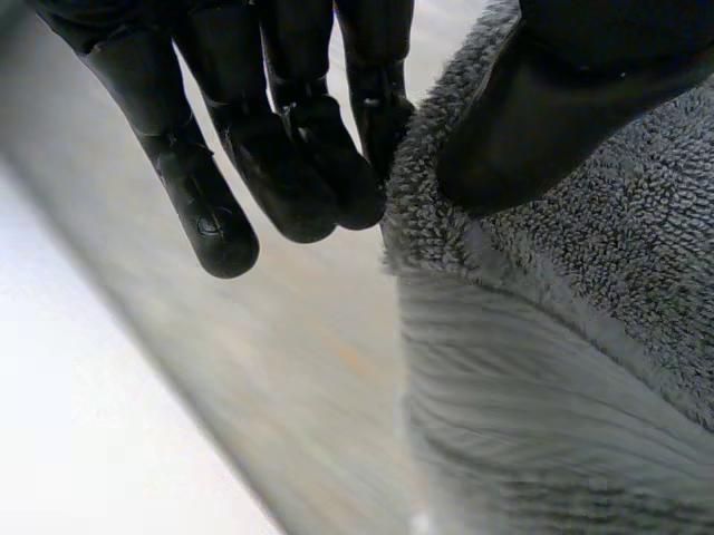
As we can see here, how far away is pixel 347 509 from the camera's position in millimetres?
534

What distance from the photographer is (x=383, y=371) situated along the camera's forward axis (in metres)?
0.53

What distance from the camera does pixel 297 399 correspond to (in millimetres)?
574

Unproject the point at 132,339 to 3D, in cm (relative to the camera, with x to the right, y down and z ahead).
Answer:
(-32.4, 9.8, 62.6)

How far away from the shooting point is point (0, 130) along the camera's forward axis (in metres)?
0.71

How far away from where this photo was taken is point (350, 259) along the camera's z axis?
21.40 inches

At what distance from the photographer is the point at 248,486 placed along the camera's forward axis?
574 millimetres

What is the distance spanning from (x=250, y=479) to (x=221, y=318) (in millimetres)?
218

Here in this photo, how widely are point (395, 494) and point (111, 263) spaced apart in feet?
1.68

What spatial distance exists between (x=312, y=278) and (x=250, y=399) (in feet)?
0.61

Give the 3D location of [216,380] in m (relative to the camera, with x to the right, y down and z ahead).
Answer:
(-0.192, 0.150, 0.596)

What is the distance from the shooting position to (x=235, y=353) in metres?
0.59

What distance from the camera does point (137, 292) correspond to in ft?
2.07

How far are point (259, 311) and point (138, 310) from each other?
0.639ft

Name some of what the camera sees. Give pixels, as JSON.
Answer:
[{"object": "towel", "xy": [580, 334]}]
